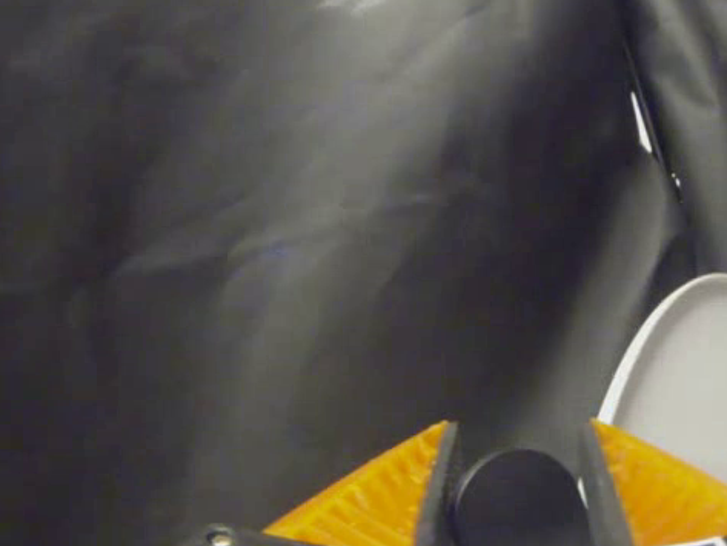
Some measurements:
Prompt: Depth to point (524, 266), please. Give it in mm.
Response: 367 millimetres.

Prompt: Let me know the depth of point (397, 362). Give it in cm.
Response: 34.3 centimetres.

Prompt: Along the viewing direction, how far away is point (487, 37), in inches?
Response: 15.4 inches.

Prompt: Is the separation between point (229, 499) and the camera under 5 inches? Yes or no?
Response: No.

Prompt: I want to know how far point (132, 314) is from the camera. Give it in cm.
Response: 33.1 centimetres.

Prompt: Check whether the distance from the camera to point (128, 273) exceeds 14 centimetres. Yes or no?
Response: Yes.

